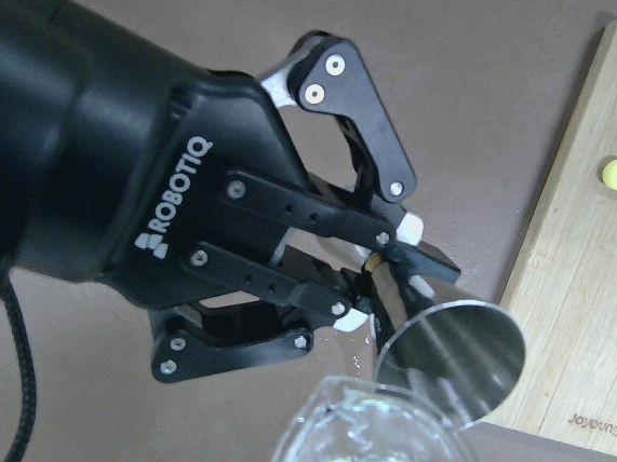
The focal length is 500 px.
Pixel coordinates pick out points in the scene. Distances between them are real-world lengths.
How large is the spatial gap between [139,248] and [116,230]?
15mm

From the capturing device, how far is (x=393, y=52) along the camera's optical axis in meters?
0.370

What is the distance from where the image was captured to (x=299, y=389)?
42.5 cm

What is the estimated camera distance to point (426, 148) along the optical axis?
38.5 cm

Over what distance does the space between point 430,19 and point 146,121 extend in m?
0.307

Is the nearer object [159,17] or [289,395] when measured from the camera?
[159,17]

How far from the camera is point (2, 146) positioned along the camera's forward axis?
10.3 centimetres

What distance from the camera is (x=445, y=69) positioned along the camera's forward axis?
373 millimetres

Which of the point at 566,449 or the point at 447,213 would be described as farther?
the point at 566,449

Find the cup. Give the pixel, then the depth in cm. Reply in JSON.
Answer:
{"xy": [363, 442], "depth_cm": 13.7}

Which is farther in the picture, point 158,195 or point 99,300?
point 99,300

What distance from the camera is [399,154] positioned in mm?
160

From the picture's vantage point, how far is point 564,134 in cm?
37.8

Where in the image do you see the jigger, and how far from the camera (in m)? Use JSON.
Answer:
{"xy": [455, 361], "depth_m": 0.161}

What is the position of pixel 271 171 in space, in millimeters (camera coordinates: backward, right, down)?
(-148, -11, -18)

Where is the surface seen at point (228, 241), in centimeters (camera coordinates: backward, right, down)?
(-15.3, -2.4, 0.3)

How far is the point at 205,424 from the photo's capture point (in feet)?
1.413

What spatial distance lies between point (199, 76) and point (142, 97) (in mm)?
19

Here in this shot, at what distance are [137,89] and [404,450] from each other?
0.115 metres
